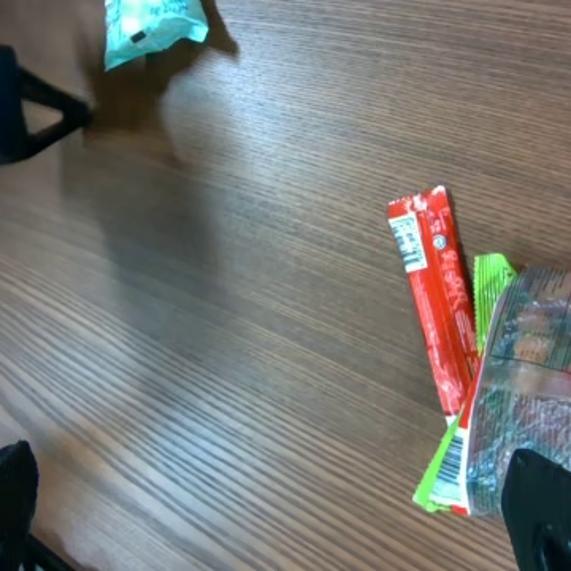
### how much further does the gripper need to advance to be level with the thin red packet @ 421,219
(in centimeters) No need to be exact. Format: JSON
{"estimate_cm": 21}

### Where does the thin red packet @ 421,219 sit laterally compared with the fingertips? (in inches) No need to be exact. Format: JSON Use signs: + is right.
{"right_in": 3}

